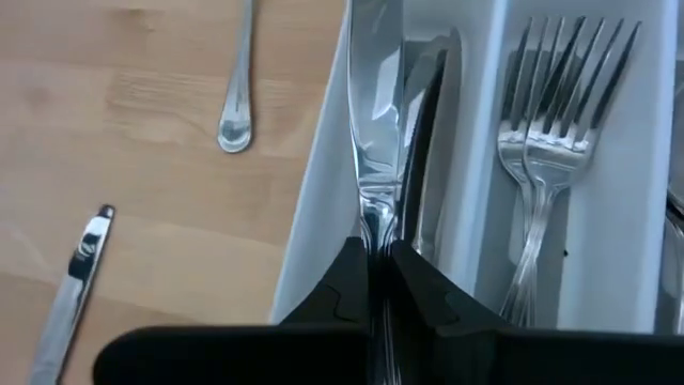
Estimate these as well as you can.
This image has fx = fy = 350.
[request] does the table knife at (371, 119) sit further than 3 inches away from the lens
[A] Yes [B] No
[reply] [A] Yes
[request] What's the distance from my viewpoint to point (6, 304)?
[A] 8.1 inches [B] 3.9 inches
[reply] [A] 8.1 inches
[request] what depth is point (314, 310) at
[A] 4.9 inches [B] 9.7 inches [C] 19.2 inches [D] 2.5 inches
[reply] [D] 2.5 inches
[request] Can you tell how much farther the camera is from point (70, 282) than from point (422, 348)?
[A] 11.8 inches [B] 3.6 inches [C] 5.3 inches [D] 7.9 inches
[reply] [C] 5.3 inches
[request] Tell me the distance from the viewpoint to point (35, 357).
[A] 7.6 inches [B] 4.6 inches [C] 2.8 inches
[reply] [A] 7.6 inches
